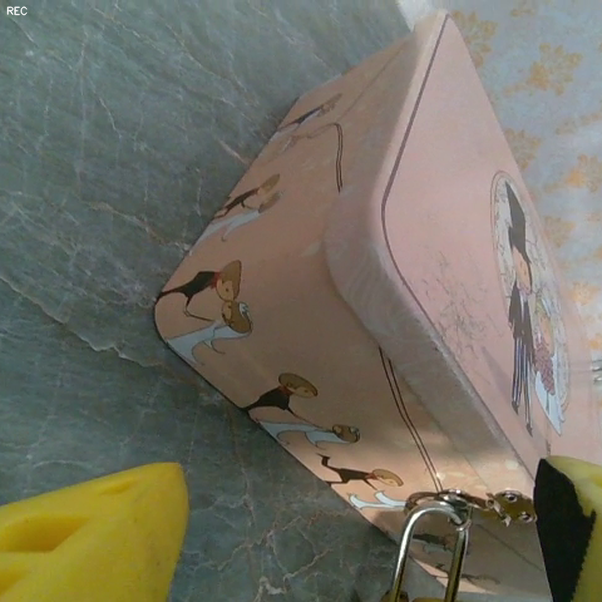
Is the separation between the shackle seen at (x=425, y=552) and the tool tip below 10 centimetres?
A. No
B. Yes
A
